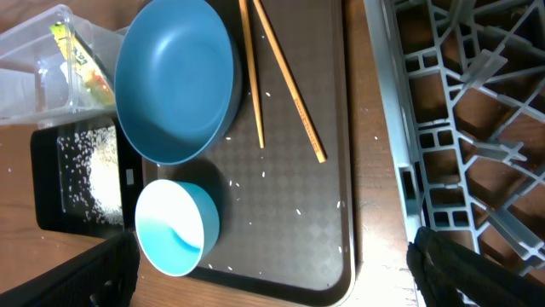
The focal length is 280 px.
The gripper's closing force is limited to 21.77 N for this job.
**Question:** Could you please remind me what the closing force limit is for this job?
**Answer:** The closing force limit is 21.77 N.

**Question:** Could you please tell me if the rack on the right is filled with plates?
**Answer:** No, it isn't.

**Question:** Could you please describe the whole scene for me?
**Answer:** A blue bowl, a blue cup with a pale inside and a pair of sticks that look like chopsticks are on or over a dark tray on a wooden surface. To the left are a clear plastic container and a black container holding white bits, and to the right is a pale grey rack. Two black gripper fingers show at the bottom corners.

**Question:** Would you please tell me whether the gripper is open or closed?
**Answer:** It is open.

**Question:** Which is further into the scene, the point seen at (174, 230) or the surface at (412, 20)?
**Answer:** The point seen at (174, 230) is the farther one.

